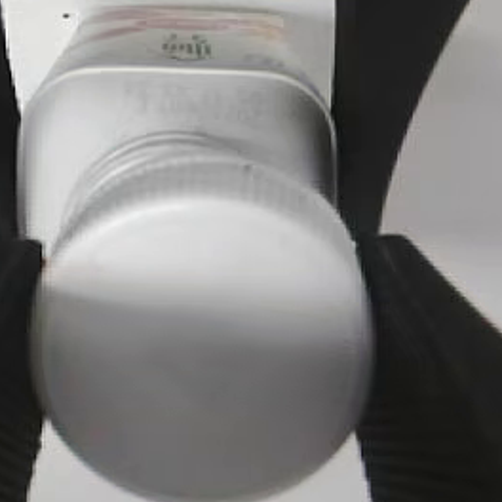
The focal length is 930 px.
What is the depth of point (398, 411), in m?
0.098
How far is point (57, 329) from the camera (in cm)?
10.3
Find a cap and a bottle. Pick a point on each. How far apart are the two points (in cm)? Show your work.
Cap: pixel (198, 339), depth ≈ 10.1 cm
Bottle: pixel (170, 94), depth ≈ 16.0 cm
Offset in the image plane ≈ 2.9 cm
Depth offset = 16.0 − 10.1 = 5.9 cm
Total distance = √(offset in the image plane² + depth offset²) = √(2.9² + 5.9²) = 6.6 cm
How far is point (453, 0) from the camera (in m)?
0.133
